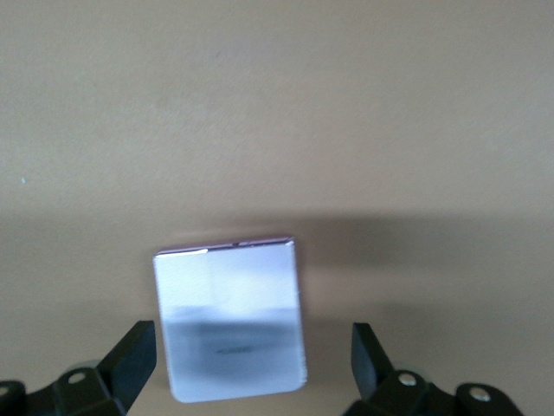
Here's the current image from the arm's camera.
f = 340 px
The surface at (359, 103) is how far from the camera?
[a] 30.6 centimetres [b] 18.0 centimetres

[b] 18.0 centimetres

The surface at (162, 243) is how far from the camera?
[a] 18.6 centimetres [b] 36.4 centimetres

[a] 18.6 centimetres

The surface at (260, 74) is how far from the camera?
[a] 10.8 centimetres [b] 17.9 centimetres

[b] 17.9 centimetres

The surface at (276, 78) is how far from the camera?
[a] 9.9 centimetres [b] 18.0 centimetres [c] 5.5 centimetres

[b] 18.0 centimetres

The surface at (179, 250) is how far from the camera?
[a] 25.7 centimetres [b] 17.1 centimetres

[b] 17.1 centimetres

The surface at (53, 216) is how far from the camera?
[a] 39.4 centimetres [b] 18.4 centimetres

[b] 18.4 centimetres

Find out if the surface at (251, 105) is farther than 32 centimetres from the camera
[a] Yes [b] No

[b] No

